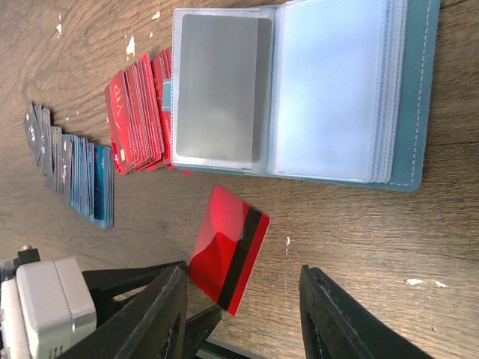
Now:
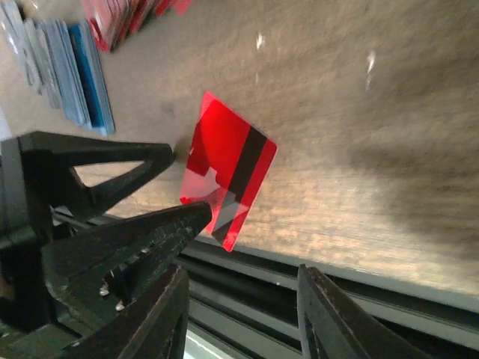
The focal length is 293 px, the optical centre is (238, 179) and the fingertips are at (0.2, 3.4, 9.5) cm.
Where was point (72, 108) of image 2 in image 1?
[78, 200]
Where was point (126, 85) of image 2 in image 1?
[131, 199]
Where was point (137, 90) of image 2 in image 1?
[140, 205]
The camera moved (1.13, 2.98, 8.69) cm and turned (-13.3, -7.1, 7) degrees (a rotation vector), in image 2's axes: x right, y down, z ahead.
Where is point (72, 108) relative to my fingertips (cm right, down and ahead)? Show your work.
Same point in image 1: (78, 200)
Lens distortion: small
Corrected for the turn = (78, 200) rotated by (13.3, 7.1, -7) degrees = (121, 149)
Shift in x = 121 − 72 = 49 px
Pixels from centre = 121 − 238 = -117 px
Depth = (focal length × move right − pixels from centre × move ahead) / shift = (293 × 1.13 − (-117) × 8.69) / 49 = (331.09 − (-1016.73)) / 49 = 1347.82 / 49 = 27.5 cm
Right of the camera ≈ -15.7 cm
Down from the camera ≈ -6.8 cm
From the fingertips = (right, down, depth) − fingertips = (-15.7, -6.8, 27.5) − (0.2, 3.4, 9.5) = (-15.9, -10.2, 18.0) cm
If I closed now, would that point be between the fingertips? no
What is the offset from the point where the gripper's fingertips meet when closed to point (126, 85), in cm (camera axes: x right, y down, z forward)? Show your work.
Same point in image 1: (131, 199)
Lens distortion: small
Corrected for the turn = (131, 199) rotated by (13.3, 7.1, -7) degrees = (169, 142)
Shift in y = 142 − 85 = 57 px
Pixels from centre = 142 − 179 = -37 px
Depth = (focal length × move down − pixels from centre × move ahead) / shift = (293 × 2.98 − (-37) × 8.69) / 57 = (873.14 − (-321.53)) / 57 = 1194.67 / 57 = 21.0 cm
Right of the camera = (x − centre x) × depth / focal length = (126 − 238) × 21.0 / 293 = -8.0 cm
Down from the camera = (y − centre y) × depth / focal length = (85 − 179) × 21.0 / 293 = -6.7 cm
From the fingertips = (right, down, depth) − fingertips = (-8.0, -6.7, 21.0) − (0.2, 3.4, 9.5) = (-8.2, -10.1, 11.5) cm
If I closed now, would that point be between the fingertips? no
